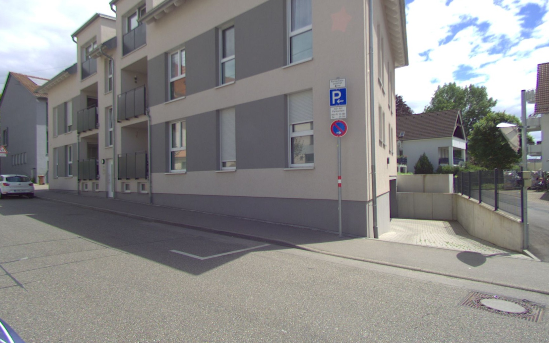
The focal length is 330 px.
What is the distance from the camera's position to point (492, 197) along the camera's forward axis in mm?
10022

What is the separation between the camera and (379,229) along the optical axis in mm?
10081

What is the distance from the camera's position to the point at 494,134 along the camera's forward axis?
43.3 meters

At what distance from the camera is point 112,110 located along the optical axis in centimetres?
1831

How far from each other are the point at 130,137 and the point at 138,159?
2.71 metres

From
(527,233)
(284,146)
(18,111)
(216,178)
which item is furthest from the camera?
(18,111)

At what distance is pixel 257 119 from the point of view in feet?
34.0

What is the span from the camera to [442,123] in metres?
50.5

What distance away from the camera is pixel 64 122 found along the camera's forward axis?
887 inches

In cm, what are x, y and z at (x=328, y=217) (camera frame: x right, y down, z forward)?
(140, 118, 865)

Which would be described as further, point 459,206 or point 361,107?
point 459,206

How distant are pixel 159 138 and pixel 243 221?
6.45m

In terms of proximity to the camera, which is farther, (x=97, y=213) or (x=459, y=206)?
(x=459, y=206)

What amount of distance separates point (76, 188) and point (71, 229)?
13.5 meters

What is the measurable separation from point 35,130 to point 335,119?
1478 inches

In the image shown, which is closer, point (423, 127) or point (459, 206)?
point (459, 206)

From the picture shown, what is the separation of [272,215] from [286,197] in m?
0.80

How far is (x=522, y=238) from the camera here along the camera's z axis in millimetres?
6807

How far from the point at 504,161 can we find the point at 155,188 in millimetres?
42491

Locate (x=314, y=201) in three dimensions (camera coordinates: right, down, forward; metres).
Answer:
(1.09, 0.79, 8.95)

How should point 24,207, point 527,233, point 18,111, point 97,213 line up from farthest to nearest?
point 18,111, point 24,207, point 97,213, point 527,233

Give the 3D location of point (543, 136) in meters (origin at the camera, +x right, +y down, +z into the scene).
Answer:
(26.45, -3.37, 32.86)

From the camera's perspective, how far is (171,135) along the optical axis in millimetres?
14010
